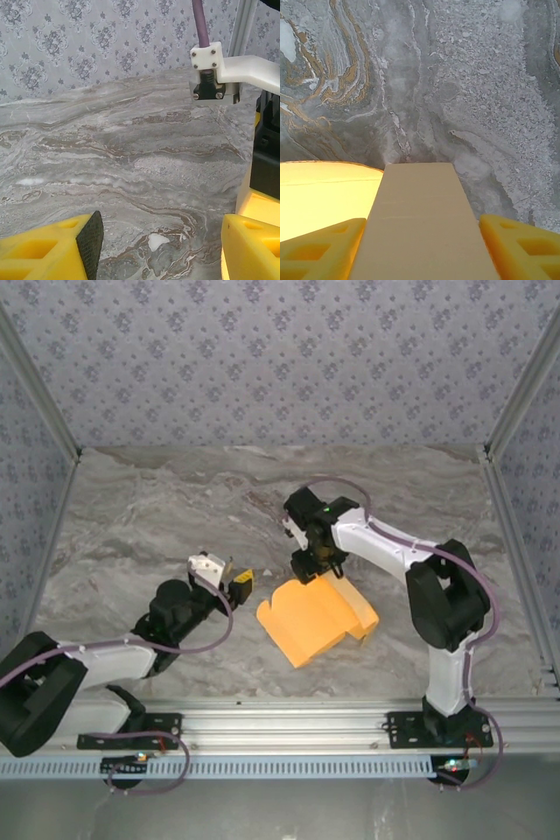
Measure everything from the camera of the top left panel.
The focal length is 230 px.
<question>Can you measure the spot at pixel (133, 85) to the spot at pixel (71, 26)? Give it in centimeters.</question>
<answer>18.1 cm</answer>
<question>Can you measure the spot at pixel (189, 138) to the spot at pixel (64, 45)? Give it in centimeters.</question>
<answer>33.5 cm</answer>
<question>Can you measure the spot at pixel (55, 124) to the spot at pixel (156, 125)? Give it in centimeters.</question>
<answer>17.9 cm</answer>
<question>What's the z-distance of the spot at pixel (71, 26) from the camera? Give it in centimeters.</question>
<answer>48.8 cm</answer>
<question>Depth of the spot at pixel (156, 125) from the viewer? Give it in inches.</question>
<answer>16.4 in</answer>
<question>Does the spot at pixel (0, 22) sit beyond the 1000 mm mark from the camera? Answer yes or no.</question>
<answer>no</answer>
